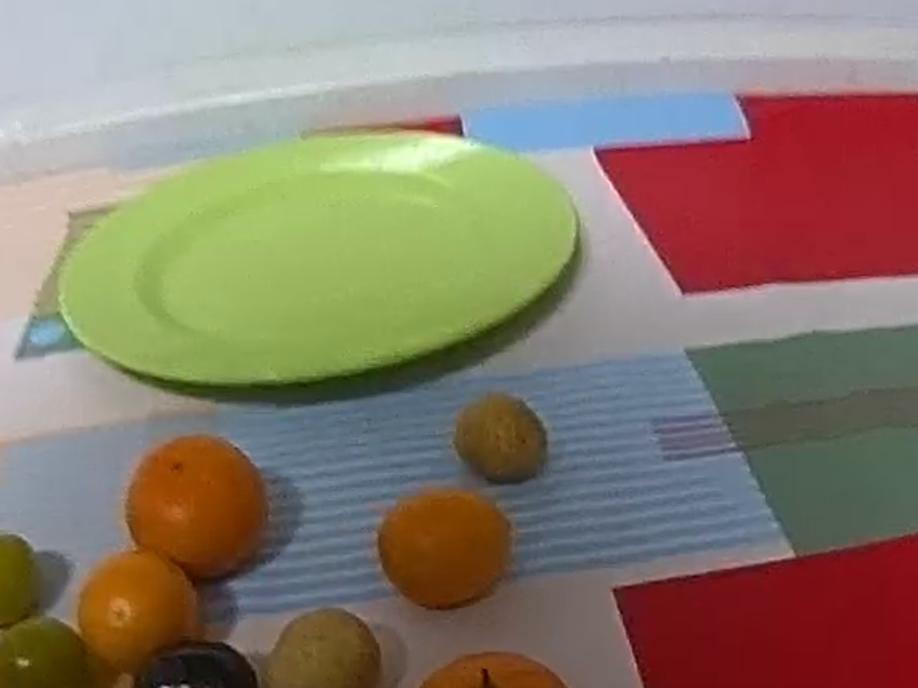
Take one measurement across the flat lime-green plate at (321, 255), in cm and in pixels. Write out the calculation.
Real size ≈ 22.2 cm
Edge pixels: (56, 314), (576, 207)
Size in the image = √((576 - 56)² + (314 - 207)²) = 531 px
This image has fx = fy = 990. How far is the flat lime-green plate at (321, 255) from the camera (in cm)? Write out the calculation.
Distance = focal length · real size / size in the image = 990 · 22.2 / 531 = 41.4 cm
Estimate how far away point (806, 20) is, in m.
0.518
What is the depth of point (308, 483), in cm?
31.3
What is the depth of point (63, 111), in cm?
49.3
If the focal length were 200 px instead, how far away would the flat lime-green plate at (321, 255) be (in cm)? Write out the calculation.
Distance = focal length · real size / size in the image = 200 · 22.2 / 531 = 8.4 cm
